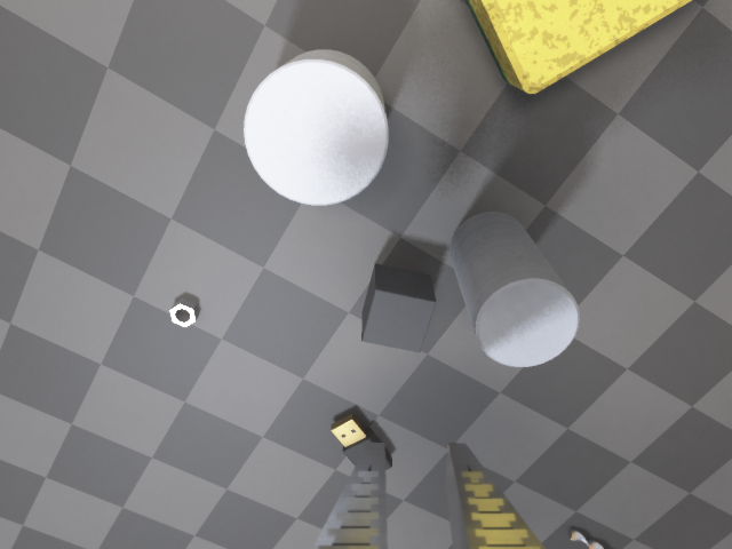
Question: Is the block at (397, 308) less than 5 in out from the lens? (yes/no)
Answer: No

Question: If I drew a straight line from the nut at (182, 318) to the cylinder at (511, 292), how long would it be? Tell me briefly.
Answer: 5.4 in

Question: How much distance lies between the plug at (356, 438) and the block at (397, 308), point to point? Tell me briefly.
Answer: Best guess: 3.2 in.

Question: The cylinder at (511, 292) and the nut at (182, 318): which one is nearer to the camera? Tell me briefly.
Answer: The closer one is the cylinder.

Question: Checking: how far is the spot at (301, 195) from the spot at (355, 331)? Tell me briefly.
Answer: That's roughly 3.3 in.

